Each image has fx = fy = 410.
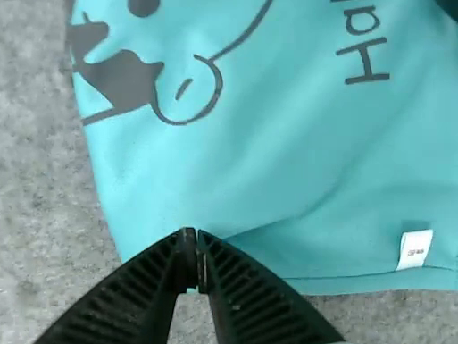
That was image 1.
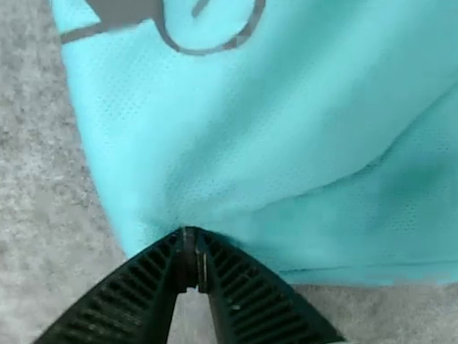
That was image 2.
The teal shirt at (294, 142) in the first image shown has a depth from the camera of 15.2 cm.
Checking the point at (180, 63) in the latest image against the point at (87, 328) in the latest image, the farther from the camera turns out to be the point at (180, 63) in the latest image.
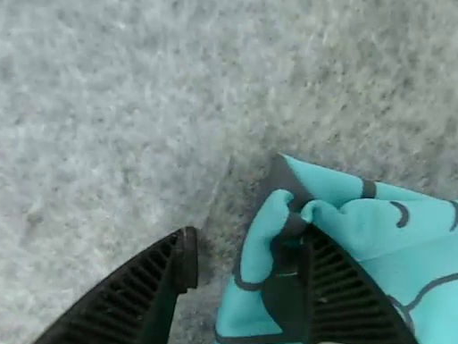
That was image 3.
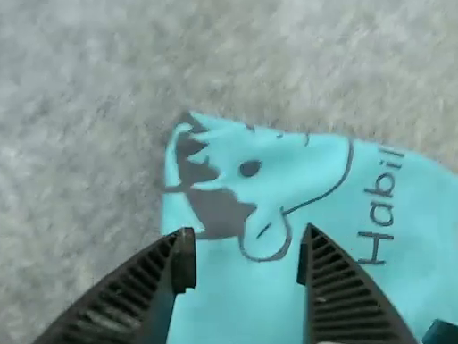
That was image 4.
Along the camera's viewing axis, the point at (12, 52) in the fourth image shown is 16.5 cm out.
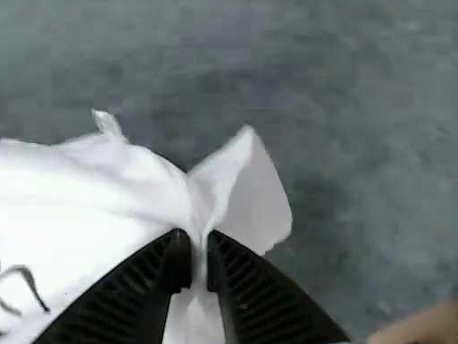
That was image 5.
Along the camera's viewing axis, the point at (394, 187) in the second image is 13.3 cm out.
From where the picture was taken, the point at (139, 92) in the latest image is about 27.0 cm away.
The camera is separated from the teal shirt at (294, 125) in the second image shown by 12.1 cm.
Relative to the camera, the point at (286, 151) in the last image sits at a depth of 27.5 cm.
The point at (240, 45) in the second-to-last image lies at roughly 20.4 cm from the camera.
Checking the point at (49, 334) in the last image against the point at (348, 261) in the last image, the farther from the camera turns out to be the point at (348, 261) in the last image.
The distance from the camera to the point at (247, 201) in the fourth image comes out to 18.2 cm.
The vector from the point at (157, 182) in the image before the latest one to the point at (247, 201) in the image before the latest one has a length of 4.2 cm.
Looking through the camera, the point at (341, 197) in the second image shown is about 13.3 cm away.
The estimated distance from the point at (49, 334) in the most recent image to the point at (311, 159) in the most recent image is 21.9 cm.
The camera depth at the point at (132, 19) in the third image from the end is 10.2 cm.
